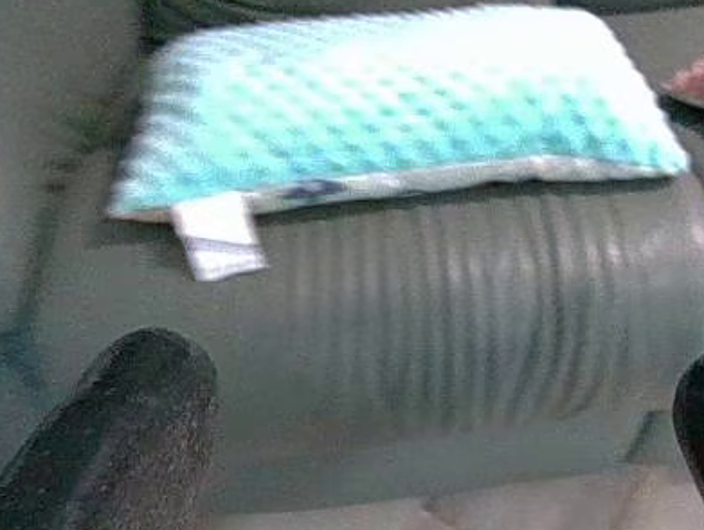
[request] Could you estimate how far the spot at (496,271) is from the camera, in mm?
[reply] 541 mm.
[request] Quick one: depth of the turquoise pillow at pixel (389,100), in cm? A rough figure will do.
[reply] 55 cm.
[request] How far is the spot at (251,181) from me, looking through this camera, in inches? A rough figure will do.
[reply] 21 in.
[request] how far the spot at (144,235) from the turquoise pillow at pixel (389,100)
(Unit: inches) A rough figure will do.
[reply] 8 in.
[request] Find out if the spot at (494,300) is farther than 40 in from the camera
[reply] Nope.
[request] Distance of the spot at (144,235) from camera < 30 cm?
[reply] Nope.
